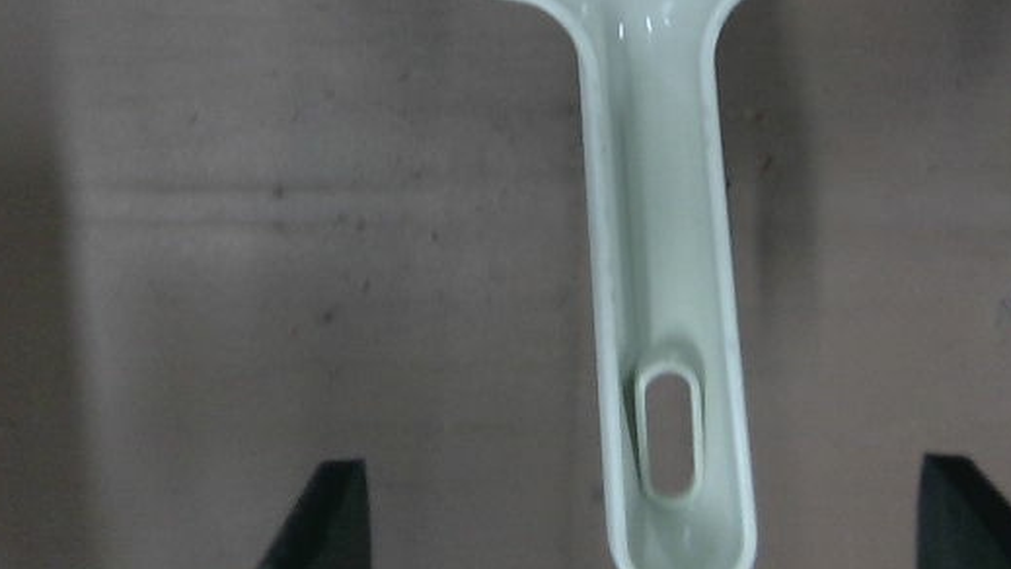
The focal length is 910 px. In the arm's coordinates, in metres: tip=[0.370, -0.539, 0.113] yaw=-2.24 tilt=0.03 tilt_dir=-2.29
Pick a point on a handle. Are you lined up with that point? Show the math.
Handle: at (667, 322)
Where the gripper would land: (623, 403)
Error right in the picture ≈ 0.010 m
Error up in the picture ≈ 0.016 m
Picture right, in the arm's axes = (cos(yaw), sin(yaw)) = (cos(-2.24), sin(-2.24)) = (-0.620, -0.784)
Picture up, in the arm's axes = (-sin(yaw), cos(yaw)) = (0.784, -0.620)
Move = error right × picture right + error up × picture up = 0.010 × (-0.620, -0.784) + 0.016 × (0.784, -0.620) = (0.006, -0.018) m
Target = tip + move = (0.370, -0.539) + (0.006, -0.018) = (0.376, -0.557) m
Distance to move = √(0.006² + (-0.018)²) = 0.019 m
Lined up (within 0.02 m)? 0.019 < 0.02, so yes
